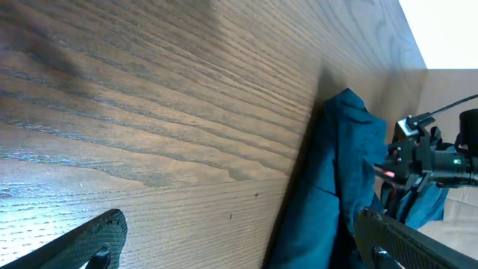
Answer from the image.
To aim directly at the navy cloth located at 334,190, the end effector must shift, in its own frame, down.
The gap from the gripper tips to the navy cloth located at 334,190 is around 22.7 centimetres.
